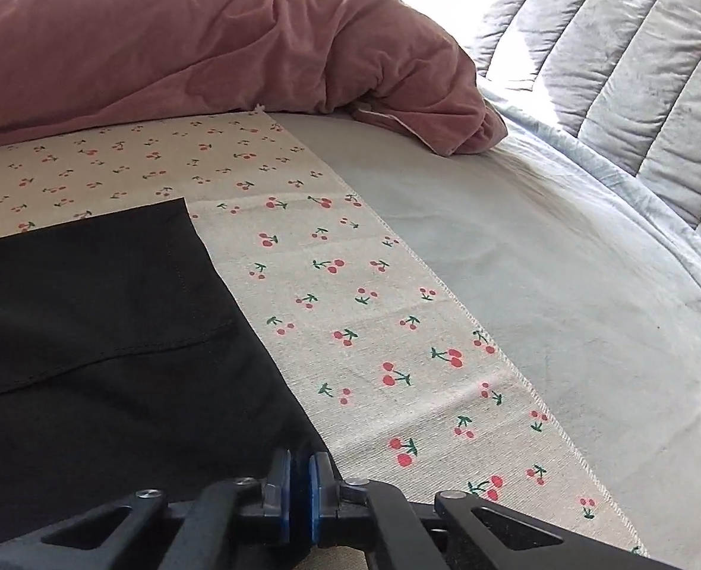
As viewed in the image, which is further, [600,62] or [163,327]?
[600,62]

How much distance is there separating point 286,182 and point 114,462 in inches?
9.68

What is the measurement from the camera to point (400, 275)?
10.66 inches

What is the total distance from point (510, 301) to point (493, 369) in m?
0.08

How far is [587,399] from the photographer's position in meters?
0.23

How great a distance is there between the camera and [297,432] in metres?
0.17

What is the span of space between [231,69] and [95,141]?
0.16 m

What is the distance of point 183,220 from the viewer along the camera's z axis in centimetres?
25.7

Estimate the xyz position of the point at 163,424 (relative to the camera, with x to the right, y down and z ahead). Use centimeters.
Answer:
(-7.1, 5.1, 15.0)

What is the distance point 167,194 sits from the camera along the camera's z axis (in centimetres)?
28.2

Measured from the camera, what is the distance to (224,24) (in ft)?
1.30

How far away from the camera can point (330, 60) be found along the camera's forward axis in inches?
18.84

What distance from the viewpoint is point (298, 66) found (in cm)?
45.2

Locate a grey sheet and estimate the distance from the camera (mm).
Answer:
(571,293), 327 mm

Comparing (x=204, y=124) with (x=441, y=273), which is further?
(x=204, y=124)

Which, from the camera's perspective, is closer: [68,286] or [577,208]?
[68,286]

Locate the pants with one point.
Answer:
[37, 353]

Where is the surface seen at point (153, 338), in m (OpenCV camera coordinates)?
(-0.086, 0.022, 0.180)

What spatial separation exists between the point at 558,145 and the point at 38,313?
79.0 cm

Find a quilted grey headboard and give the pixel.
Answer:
(661, 86)

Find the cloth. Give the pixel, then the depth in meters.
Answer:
(363, 324), 0.228 meters
